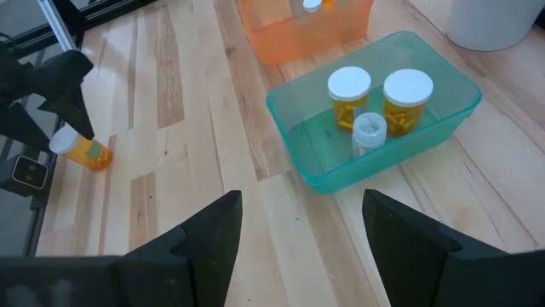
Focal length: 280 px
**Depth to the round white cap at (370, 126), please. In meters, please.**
0.275 meters

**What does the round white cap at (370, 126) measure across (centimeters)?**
3.1 centimeters

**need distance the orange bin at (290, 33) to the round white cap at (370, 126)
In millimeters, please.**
198 millimeters

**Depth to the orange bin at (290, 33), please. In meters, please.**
0.390 meters

